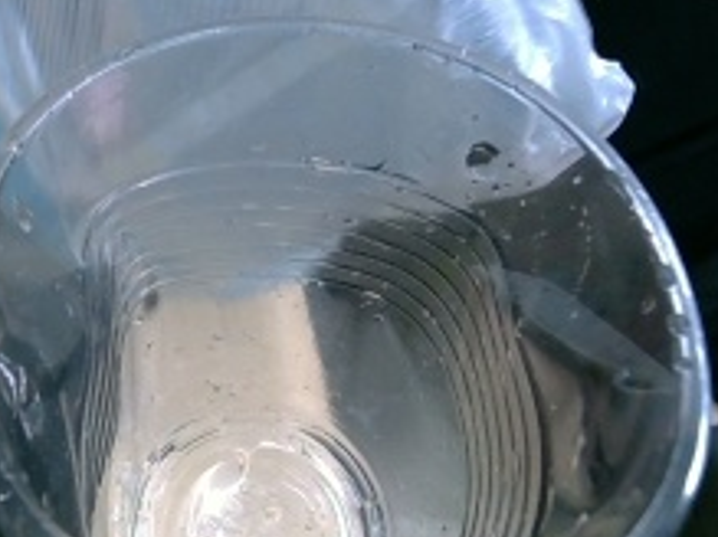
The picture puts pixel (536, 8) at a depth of 18.7cm.
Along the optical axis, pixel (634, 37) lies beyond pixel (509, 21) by 138.5cm.
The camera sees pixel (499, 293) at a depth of 12.1cm.
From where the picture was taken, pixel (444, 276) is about 13.2cm away.
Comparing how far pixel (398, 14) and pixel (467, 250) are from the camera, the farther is pixel (398, 14).
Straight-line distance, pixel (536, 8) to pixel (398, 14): 3.9cm.
